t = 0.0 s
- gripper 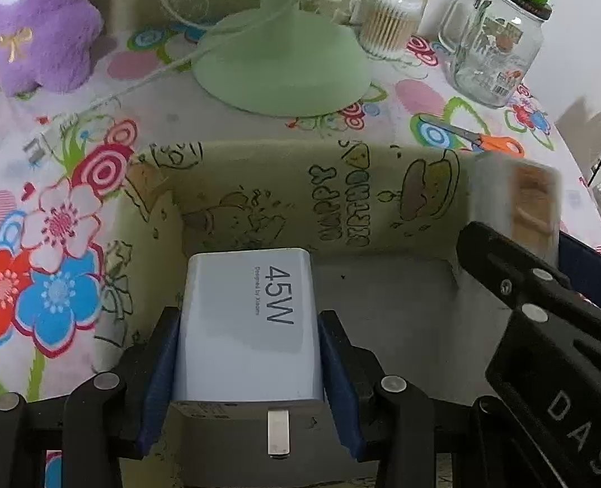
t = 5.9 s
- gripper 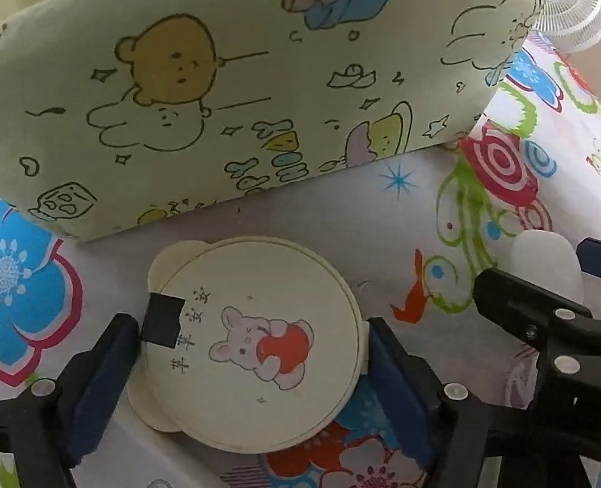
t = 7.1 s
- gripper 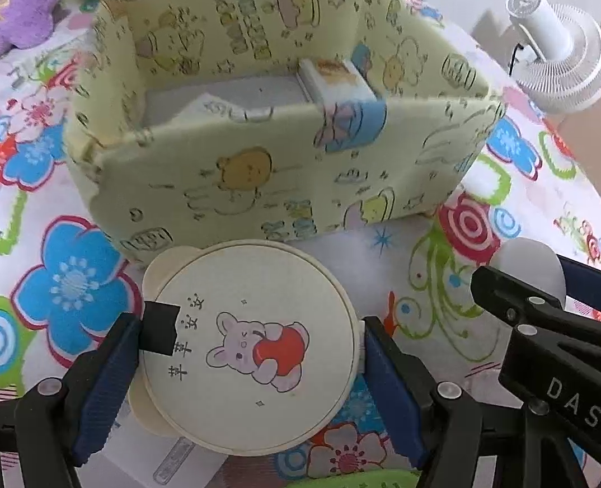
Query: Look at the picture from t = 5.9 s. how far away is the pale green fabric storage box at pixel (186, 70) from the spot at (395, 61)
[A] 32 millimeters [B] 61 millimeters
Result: B
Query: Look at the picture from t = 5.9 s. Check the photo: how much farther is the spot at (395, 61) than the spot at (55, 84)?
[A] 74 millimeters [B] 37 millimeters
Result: B
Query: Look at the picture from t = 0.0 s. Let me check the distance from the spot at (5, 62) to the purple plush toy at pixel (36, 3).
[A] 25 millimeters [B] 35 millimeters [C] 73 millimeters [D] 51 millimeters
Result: C
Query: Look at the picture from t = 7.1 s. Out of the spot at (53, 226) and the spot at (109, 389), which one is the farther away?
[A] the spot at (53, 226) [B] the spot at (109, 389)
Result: A
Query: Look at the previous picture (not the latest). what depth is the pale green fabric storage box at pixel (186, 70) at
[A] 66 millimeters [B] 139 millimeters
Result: A
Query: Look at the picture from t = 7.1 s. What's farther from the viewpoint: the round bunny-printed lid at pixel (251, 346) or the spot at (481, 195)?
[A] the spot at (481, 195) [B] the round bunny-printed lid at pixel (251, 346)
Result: A
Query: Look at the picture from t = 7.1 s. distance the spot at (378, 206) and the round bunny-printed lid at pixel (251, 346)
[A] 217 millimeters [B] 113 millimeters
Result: B
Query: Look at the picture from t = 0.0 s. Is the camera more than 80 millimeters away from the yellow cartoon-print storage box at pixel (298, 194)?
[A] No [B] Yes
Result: B
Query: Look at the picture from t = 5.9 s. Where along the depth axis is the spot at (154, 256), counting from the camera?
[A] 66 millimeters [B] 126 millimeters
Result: B
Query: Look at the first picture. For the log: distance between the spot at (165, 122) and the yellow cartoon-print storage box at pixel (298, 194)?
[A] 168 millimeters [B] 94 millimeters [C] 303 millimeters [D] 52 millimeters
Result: A
